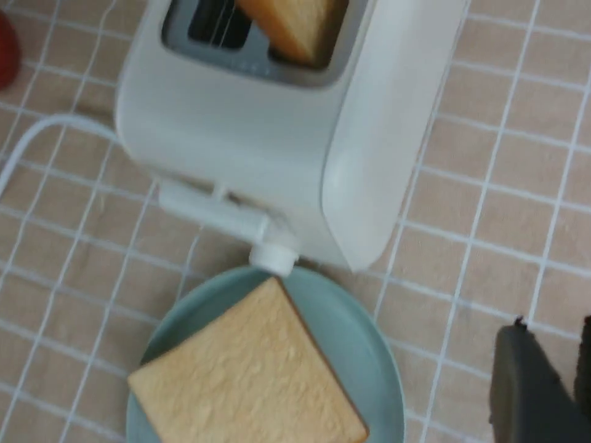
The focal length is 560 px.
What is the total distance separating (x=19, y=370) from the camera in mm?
457

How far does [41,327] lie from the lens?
0.460m

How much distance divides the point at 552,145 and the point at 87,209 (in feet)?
1.195

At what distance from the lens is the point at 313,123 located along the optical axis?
248 mm

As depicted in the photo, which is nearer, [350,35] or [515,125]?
[350,35]

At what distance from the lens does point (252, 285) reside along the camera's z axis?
392 mm

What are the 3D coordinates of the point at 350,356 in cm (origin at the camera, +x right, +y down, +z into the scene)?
(3.8, 9.3, 38.2)

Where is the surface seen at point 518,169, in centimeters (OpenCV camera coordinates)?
(16.0, -3.7, 39.2)

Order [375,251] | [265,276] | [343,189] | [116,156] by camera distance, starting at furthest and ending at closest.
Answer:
[116,156], [265,276], [375,251], [343,189]

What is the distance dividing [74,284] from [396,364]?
26.2cm

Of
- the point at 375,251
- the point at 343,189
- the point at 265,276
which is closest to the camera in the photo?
the point at 343,189

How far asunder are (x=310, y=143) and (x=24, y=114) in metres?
0.363

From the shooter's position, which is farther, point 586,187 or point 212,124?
point 586,187

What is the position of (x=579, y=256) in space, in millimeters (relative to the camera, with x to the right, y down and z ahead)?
(192, 24, 367)

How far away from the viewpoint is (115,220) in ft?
1.512

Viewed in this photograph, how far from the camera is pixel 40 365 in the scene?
0.453m

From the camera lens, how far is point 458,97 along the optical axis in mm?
416

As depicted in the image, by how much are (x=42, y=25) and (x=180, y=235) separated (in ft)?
0.818

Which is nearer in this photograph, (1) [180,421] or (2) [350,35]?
(2) [350,35]

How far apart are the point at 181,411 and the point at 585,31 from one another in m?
0.385

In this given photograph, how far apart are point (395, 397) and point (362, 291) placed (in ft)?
0.255

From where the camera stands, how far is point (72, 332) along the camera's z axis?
45.2 cm

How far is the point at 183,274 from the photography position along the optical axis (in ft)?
1.421
